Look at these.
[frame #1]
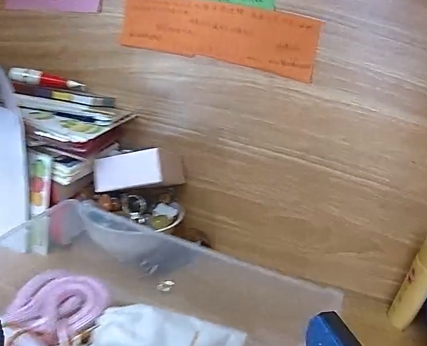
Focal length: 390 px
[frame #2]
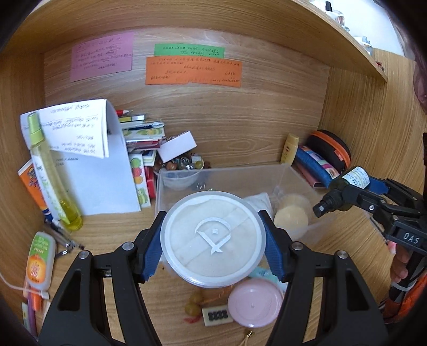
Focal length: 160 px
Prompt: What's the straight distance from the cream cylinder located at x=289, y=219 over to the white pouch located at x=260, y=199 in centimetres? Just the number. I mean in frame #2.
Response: 6.6

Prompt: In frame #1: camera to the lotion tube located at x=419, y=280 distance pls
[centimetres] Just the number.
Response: 34.3

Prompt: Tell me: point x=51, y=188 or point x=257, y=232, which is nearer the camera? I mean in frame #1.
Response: point x=51, y=188

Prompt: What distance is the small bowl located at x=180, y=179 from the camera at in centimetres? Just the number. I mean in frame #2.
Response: 29.2

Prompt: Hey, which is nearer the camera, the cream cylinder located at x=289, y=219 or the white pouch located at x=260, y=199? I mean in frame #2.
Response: cream cylinder

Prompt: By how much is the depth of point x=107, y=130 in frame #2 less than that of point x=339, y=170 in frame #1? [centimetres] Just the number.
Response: 20.2

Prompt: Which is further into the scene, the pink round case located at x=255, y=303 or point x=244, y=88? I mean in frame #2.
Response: point x=244, y=88

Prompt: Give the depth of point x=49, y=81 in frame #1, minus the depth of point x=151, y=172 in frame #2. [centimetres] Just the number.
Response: 11.0

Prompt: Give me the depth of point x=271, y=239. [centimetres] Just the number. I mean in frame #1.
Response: 42.7

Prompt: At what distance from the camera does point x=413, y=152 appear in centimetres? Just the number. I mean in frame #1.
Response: 36.0

